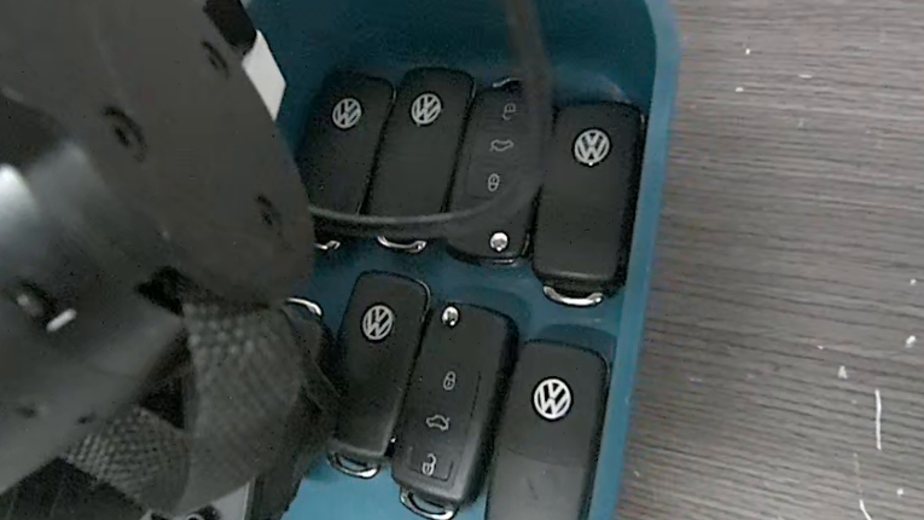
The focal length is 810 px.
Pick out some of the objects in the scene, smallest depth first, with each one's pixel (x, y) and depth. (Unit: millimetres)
black car key: [586, 206], 275 mm
black car key: [497, 143], 294 mm
black car key: [420, 138], 310 mm

